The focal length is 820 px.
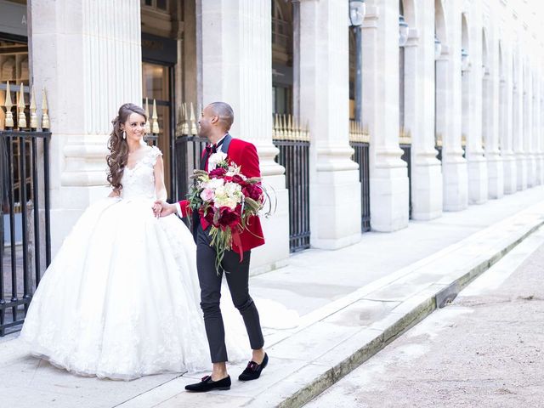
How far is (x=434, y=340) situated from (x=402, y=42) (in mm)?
11505

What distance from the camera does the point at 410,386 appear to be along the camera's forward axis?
593 cm

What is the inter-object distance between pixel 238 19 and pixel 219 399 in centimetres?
628

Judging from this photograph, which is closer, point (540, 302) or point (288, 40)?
point (540, 302)

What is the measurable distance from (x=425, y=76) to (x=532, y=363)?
13.3 m

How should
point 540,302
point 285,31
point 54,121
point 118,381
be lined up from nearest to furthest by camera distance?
point 118,381 → point 54,121 → point 540,302 → point 285,31

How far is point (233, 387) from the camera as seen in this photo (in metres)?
5.44

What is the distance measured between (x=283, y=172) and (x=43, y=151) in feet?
14.0

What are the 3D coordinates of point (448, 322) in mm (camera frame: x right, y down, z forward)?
(1755, 1180, 8148)

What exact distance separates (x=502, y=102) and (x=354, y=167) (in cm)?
2113

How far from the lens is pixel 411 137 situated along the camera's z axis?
18.7 meters

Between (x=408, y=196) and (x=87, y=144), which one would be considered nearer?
(x=87, y=144)

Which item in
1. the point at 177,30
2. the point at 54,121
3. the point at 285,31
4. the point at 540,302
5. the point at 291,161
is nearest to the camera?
the point at 54,121

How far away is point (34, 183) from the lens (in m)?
7.42

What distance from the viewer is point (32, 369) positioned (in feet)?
19.7

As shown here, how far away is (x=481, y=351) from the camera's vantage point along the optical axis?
689cm

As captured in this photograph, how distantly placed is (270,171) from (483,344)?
450 cm

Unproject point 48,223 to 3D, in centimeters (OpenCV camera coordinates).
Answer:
(-206, 18, 754)

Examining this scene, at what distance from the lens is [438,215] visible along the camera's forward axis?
19422 millimetres

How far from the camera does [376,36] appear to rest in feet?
52.5

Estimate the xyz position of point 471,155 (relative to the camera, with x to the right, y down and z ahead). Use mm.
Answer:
(6072, -1489, 24953)

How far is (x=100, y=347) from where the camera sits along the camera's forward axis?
5.73 metres

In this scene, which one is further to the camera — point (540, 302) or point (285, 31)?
point (285, 31)
